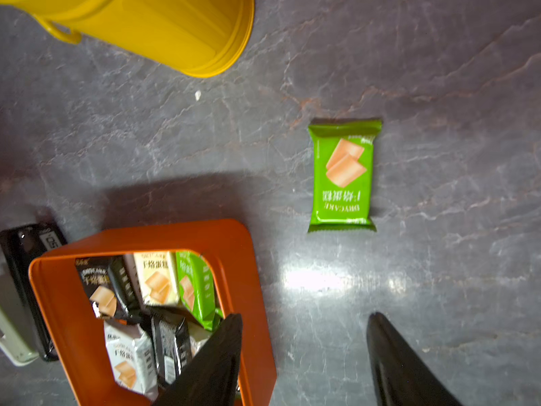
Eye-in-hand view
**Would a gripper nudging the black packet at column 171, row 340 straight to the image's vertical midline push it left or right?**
right

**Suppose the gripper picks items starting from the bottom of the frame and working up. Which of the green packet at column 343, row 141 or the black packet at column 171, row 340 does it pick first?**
the black packet

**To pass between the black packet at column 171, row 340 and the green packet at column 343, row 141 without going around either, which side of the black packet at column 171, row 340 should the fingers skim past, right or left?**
right

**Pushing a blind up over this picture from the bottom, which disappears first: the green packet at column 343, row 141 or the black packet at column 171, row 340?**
the black packet

